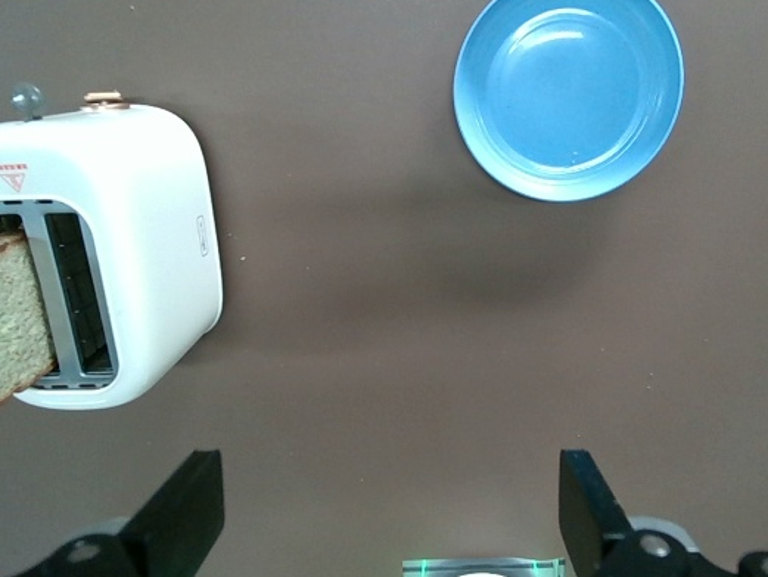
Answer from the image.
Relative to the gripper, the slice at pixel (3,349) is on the left.
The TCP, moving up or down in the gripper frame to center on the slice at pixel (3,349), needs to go 2.9 cm down.
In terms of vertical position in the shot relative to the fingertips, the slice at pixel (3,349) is further up.
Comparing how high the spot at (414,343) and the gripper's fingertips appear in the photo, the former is higher.
